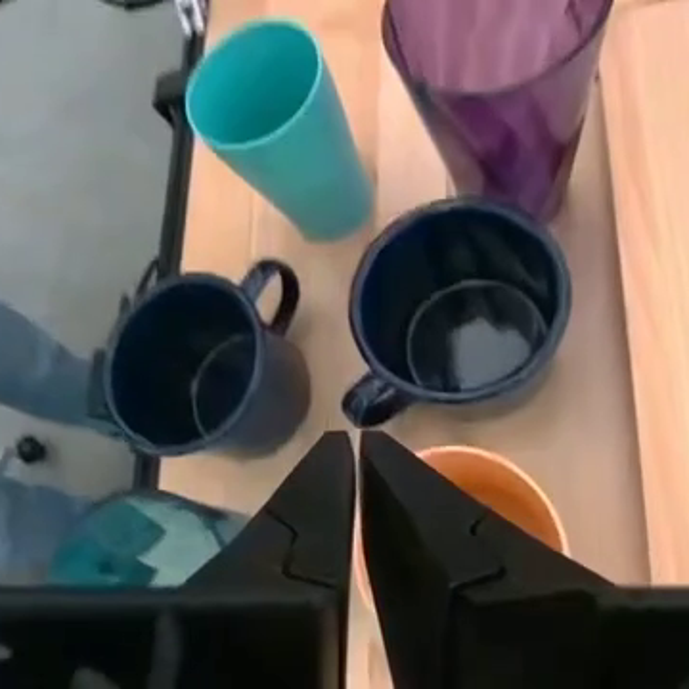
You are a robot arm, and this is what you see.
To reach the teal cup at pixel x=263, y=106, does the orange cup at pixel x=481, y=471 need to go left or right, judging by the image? left
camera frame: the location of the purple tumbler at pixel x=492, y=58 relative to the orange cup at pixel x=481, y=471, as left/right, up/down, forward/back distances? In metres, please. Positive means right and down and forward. [+0.024, -0.187, +0.064]
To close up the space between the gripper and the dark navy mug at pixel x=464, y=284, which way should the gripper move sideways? right
